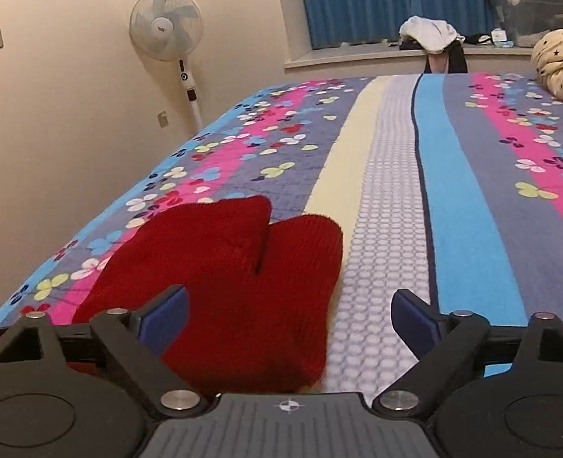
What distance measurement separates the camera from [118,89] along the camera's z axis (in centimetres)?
183.7

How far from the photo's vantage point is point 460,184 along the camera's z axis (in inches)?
23.71

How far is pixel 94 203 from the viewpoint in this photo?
5.670 feet

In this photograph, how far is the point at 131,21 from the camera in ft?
5.895

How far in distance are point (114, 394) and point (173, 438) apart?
0.016 m

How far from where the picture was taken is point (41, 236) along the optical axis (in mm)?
1411

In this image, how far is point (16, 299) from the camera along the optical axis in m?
0.516

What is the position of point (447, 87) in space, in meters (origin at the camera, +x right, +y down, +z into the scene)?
(0.632, -0.529, 1.242)

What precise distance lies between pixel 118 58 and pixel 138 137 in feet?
1.594

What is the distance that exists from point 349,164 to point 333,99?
0.613 meters

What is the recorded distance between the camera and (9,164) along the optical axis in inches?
48.27

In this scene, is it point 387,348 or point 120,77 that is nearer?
point 387,348

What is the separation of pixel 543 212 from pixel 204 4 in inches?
87.60

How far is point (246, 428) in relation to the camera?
2.08 inches

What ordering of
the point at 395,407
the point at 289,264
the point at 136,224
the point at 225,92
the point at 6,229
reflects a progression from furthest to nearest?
the point at 225,92 → the point at 6,229 → the point at 136,224 → the point at 289,264 → the point at 395,407

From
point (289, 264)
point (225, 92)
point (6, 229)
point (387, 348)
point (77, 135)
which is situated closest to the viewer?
point (387, 348)

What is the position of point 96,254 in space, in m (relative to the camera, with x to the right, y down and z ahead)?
(-0.329, 0.049, 0.604)

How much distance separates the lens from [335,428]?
52mm

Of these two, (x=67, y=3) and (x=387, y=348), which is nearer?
(x=387, y=348)

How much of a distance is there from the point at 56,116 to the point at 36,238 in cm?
57.1

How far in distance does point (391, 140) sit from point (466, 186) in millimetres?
295

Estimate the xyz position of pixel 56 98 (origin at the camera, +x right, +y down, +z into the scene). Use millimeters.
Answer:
(-1061, -590, 1433)

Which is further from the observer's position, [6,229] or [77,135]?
[77,135]
